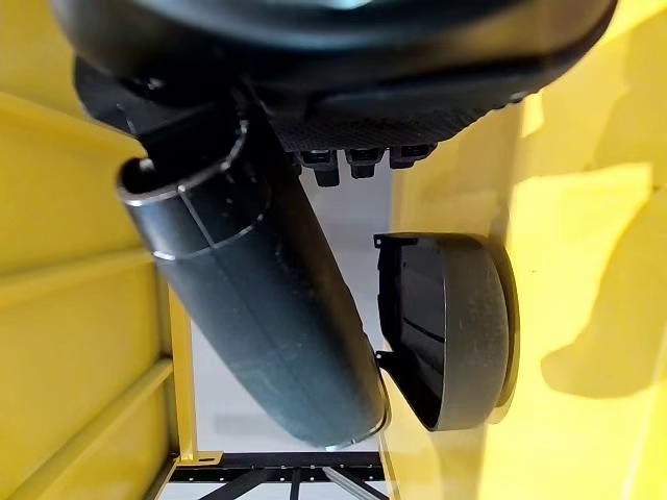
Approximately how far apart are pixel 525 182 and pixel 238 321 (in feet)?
0.57

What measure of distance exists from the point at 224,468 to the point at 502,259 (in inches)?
25.37

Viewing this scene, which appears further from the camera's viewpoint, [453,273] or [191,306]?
[453,273]

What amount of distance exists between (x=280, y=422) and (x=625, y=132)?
152mm

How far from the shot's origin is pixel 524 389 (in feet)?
0.57

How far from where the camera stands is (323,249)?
6.8 centimetres

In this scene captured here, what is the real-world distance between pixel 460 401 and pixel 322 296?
6.33 inches

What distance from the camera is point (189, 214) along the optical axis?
0.05m

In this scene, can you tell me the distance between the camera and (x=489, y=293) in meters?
0.18

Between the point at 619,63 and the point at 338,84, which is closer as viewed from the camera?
the point at 338,84

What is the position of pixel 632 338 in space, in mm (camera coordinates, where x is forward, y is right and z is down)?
(112, 108, 29)

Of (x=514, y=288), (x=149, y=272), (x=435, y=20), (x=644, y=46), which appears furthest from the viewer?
(x=149, y=272)

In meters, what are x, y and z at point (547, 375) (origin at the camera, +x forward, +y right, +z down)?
(0.157, 0.107, 0.059)

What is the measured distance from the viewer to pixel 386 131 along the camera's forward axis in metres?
0.08

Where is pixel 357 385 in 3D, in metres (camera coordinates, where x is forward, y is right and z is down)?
(0.078, 0.007, 0.032)

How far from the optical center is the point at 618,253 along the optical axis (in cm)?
11.8

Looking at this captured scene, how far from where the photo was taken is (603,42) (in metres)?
0.12

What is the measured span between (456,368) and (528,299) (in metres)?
0.06

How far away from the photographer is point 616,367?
0.12 m

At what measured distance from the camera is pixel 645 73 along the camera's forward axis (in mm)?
107

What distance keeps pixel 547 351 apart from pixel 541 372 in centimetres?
1.3

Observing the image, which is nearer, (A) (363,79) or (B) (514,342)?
(A) (363,79)

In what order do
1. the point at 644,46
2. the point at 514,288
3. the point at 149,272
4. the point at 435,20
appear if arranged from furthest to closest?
the point at 149,272 > the point at 514,288 > the point at 644,46 > the point at 435,20
